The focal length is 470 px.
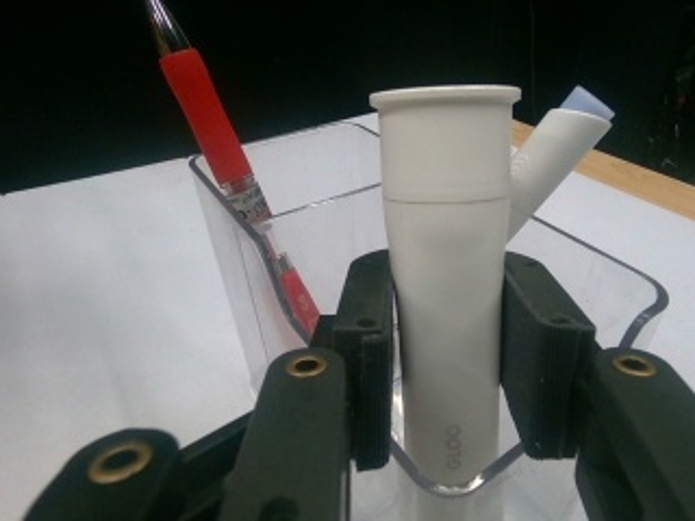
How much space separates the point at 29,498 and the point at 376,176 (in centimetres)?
16.5

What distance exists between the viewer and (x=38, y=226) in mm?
336

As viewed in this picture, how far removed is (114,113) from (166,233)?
0.593m

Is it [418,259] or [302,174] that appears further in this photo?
[302,174]

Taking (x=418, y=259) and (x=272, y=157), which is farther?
(x=272, y=157)

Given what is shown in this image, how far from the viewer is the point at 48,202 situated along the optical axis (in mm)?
364

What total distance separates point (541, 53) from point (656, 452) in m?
1.521

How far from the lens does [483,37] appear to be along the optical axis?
128.7cm

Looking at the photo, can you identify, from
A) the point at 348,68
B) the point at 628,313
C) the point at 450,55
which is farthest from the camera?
the point at 450,55

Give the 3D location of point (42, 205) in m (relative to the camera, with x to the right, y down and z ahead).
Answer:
(-0.219, -0.040, 0.362)

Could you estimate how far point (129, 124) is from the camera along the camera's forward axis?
824 millimetres

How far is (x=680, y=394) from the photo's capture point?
0.187 feet

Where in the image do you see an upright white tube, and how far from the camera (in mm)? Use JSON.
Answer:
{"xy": [448, 218], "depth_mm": 78}

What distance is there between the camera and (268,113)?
104.1 cm

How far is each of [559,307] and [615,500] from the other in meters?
0.028

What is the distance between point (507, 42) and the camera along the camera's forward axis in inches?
50.46

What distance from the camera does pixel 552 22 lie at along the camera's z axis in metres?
1.281

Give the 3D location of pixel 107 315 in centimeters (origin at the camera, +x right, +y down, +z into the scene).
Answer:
(-12.3, 2.9, 25.5)
